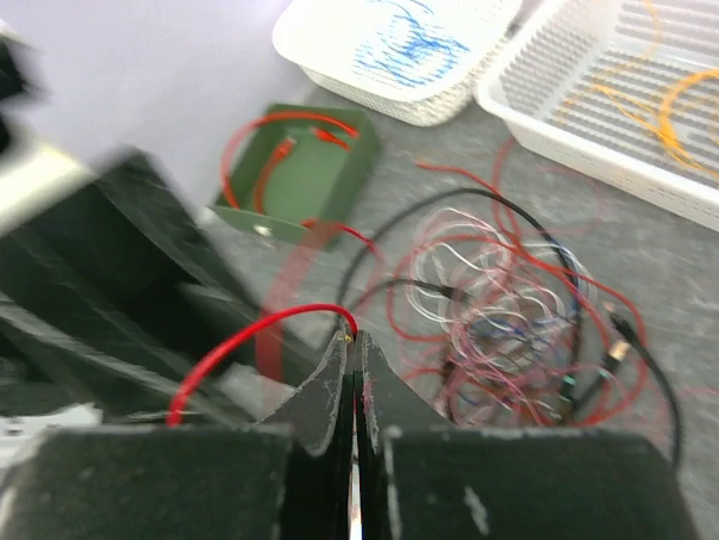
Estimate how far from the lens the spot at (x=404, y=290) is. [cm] 56.7
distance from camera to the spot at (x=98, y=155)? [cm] 65.5
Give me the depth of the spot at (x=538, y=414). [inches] 17.8
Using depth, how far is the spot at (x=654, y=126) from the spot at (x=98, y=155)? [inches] 28.4
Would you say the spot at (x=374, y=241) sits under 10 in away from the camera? no
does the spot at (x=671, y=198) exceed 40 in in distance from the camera no
